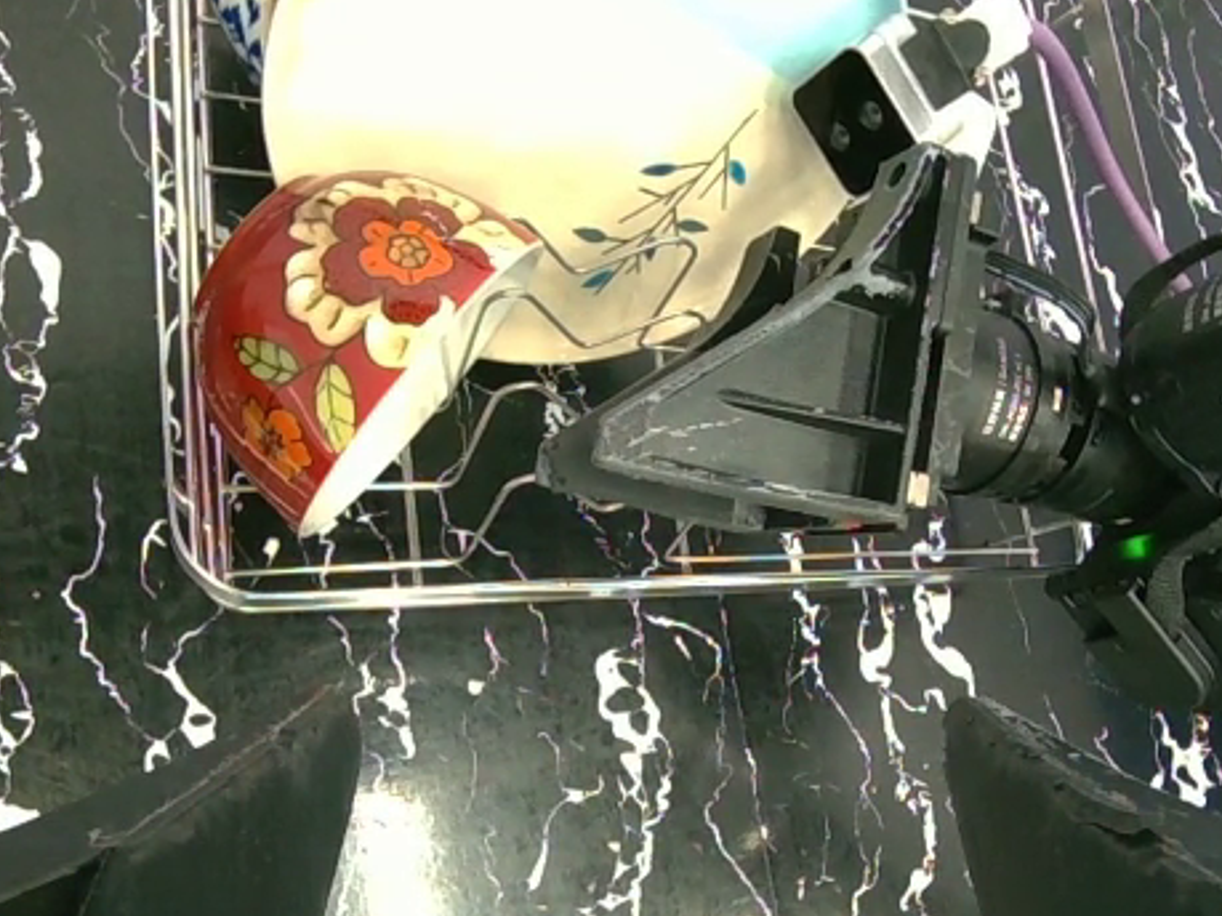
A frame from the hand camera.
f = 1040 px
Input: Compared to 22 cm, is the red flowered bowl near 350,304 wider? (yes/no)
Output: no
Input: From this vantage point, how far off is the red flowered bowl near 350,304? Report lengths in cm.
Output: That's 26.4 cm.
